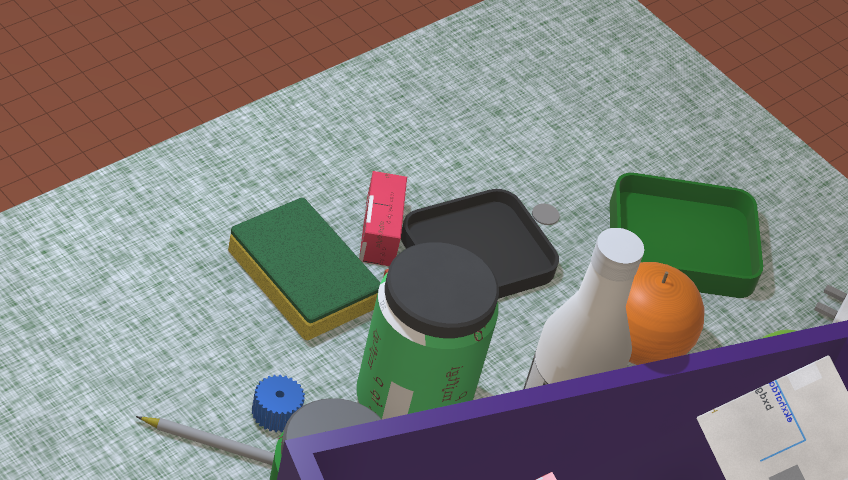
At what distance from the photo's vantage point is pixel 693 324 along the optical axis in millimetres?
1506

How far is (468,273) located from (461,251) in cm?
2.0

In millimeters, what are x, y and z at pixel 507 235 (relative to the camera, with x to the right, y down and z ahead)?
(64, -3, 1608)

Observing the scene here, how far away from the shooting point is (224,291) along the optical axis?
60.04 inches

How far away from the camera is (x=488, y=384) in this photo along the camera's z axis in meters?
1.507

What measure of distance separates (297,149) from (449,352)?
1.029 ft

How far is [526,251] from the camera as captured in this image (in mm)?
1600

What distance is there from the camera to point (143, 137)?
2881 millimetres

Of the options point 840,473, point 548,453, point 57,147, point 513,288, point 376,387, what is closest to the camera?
point 840,473

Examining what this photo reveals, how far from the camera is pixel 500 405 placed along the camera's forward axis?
1274 millimetres

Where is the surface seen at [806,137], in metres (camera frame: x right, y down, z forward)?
(0.571, -0.153, 3.116)

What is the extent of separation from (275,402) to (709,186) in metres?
0.424

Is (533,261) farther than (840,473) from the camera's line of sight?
Yes

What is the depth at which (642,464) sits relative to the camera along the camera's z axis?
1.386 metres

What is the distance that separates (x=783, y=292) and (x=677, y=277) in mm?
144

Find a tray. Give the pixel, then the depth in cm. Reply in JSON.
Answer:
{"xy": [693, 230], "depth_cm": 164.7}

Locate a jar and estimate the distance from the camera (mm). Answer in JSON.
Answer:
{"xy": [428, 331], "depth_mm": 1375}

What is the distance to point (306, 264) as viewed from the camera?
152.1cm

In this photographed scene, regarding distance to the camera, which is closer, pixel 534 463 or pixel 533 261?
pixel 534 463
